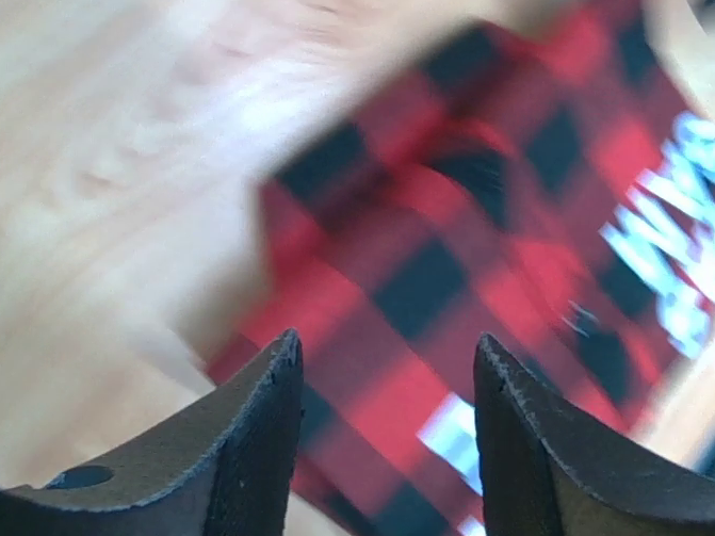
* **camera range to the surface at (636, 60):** 331 mm.
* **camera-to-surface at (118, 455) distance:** 86 mm.
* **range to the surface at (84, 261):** 252 mm.
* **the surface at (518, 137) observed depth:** 297 mm.
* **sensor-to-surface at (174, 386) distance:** 273 mm.
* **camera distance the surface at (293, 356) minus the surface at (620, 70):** -191 mm.
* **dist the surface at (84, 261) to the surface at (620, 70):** 253 mm.
